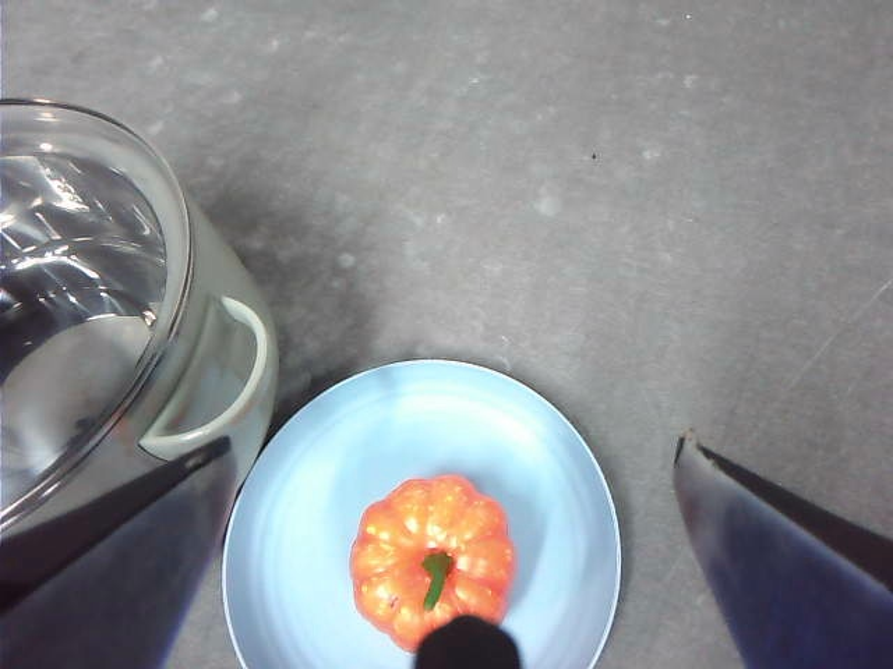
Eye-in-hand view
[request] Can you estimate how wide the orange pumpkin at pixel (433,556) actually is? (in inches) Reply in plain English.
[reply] To fit around the orange pumpkin at pixel (433,556), the fingers should spread 2.9 in.
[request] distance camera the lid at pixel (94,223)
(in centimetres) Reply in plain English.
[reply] The depth of the lid at pixel (94,223) is 35.0 cm.
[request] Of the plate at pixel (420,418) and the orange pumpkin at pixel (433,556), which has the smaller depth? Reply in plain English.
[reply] Comparing the plate at pixel (420,418) with the orange pumpkin at pixel (433,556), the nearer to the camera is the orange pumpkin.
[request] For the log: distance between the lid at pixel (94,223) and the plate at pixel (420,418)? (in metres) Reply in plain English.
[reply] As the crow flies, the lid at pixel (94,223) to the plate at pixel (420,418) is 0.212 m.
